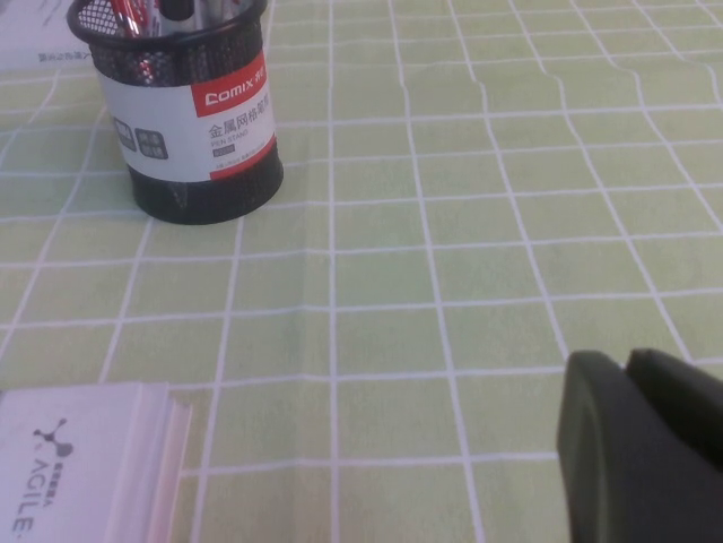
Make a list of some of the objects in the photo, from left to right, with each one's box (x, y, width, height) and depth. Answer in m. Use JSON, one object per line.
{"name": "white box", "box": [0, 0, 92, 70], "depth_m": 0.500}
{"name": "white box", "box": [0, 383, 190, 160], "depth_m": 0.235}
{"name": "black mesh pen holder", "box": [68, 0, 216, 224], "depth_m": 0.314}
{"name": "pen", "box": [148, 0, 14, 37], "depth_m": 0.297}

